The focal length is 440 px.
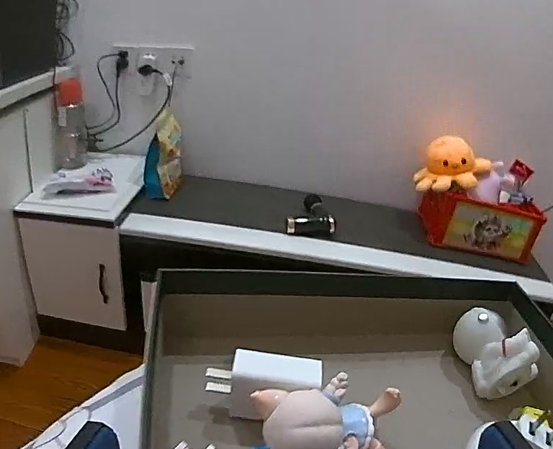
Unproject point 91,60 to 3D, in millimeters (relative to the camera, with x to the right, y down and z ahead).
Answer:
(-558, -516, 1211)

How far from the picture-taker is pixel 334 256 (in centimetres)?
103.6

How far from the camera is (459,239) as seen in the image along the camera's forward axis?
3.817ft

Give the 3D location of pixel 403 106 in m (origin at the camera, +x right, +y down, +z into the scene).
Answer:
(0.362, -0.351, 1.229)

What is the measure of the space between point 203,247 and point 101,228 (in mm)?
258

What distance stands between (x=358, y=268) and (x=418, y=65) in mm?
618

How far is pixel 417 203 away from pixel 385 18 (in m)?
0.583

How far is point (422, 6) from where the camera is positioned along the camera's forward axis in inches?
42.94

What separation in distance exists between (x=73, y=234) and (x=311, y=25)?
0.831m

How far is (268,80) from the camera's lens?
1.226 meters

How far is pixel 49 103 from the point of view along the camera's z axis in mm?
1101

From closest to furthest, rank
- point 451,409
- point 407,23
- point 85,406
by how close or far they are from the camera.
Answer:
point 85,406
point 451,409
point 407,23

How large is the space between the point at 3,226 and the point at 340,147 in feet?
3.130

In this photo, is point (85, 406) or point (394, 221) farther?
point (394, 221)

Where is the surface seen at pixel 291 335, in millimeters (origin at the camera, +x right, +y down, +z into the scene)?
(10, 78, 306)

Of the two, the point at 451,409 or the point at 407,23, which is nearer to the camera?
the point at 451,409

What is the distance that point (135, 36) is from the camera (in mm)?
1179

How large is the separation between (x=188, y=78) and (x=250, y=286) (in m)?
1.081

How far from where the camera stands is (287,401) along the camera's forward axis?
0.668 feet

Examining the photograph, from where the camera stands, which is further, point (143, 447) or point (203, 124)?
point (203, 124)

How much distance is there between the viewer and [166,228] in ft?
3.468

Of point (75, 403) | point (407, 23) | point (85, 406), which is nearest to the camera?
point (85, 406)

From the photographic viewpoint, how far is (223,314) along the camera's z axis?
0.958ft
